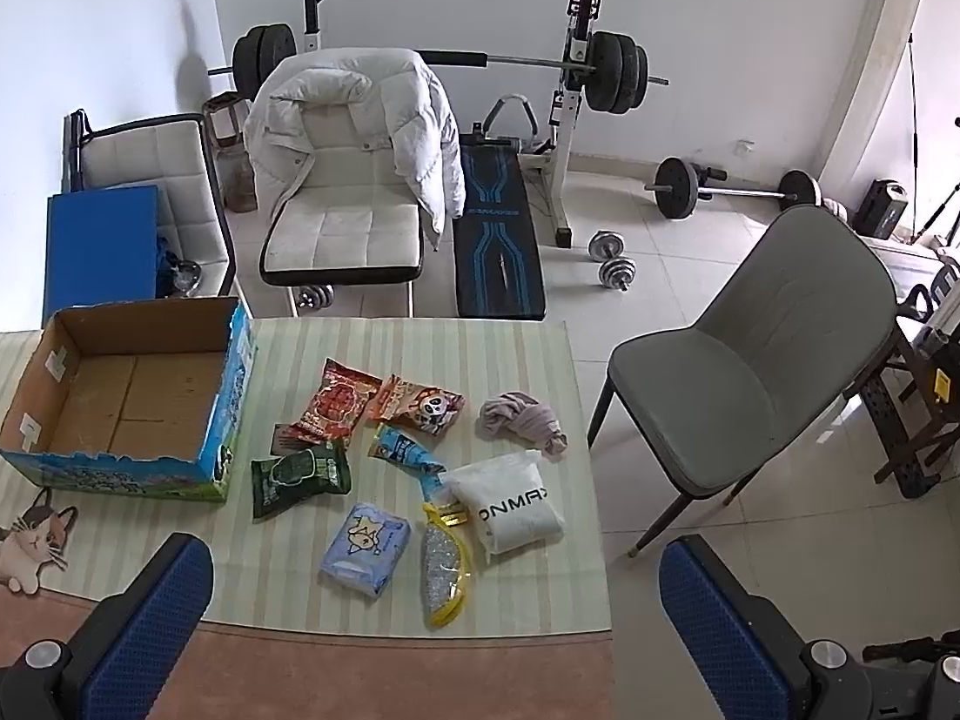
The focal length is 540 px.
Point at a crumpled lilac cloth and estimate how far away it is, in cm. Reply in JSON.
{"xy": [523, 423], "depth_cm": 65.6}
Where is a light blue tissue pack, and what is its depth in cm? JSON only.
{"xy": [366, 547], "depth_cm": 56.5}
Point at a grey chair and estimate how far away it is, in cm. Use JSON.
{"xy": [745, 358], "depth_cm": 109.4}
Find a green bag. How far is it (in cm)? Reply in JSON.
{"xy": [301, 481], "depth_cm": 59.4}
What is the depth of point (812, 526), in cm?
127.7
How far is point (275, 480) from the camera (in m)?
0.598
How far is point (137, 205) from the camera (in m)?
1.084
